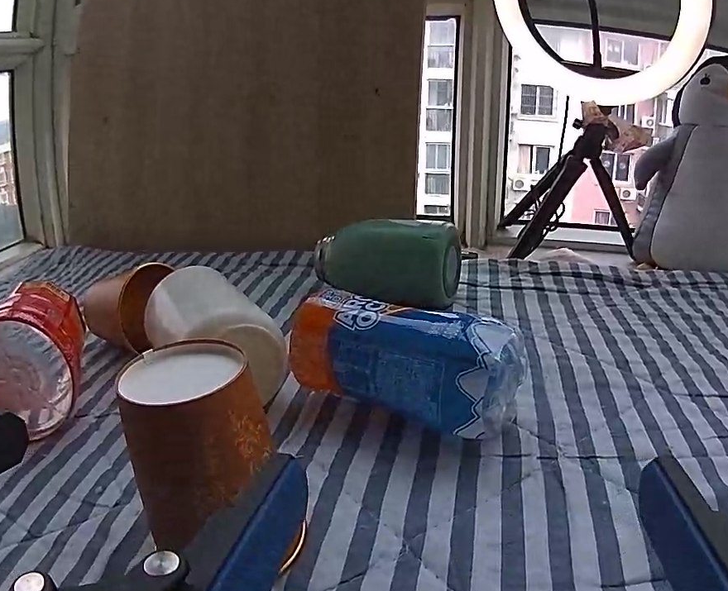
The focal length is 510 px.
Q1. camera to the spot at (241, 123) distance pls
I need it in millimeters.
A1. ~609 millimeters

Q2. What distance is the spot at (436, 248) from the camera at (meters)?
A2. ~0.414 meters

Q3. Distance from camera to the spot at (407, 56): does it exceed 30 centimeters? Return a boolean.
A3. true

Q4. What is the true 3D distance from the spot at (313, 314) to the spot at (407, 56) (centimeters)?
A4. ~38.5 centimeters

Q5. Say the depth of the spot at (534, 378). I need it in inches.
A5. ~12.7 inches

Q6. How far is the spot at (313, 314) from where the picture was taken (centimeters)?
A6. ~29.5 centimeters

